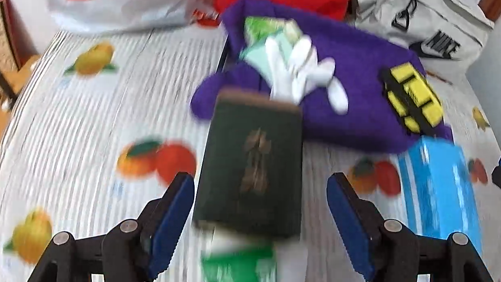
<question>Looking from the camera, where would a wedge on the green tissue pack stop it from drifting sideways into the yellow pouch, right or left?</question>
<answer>right</answer>
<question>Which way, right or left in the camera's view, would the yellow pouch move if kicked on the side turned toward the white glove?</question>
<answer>right</answer>
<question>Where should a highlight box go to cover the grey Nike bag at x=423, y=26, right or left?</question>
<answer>right</answer>
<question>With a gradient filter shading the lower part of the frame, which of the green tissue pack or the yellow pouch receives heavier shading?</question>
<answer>the yellow pouch</answer>
